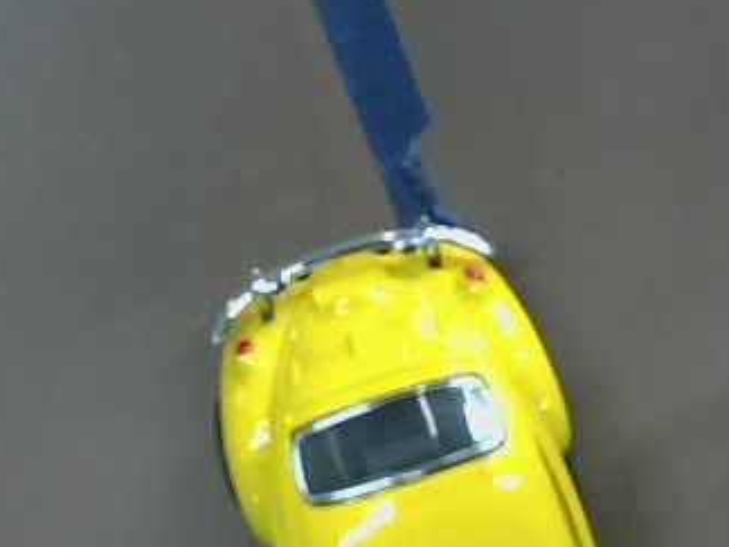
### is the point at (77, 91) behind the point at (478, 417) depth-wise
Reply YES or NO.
YES

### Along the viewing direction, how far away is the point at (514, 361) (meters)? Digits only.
0.137

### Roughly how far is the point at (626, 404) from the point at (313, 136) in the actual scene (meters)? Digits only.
0.064

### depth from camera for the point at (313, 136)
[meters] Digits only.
0.158

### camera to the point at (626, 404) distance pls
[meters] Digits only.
0.163

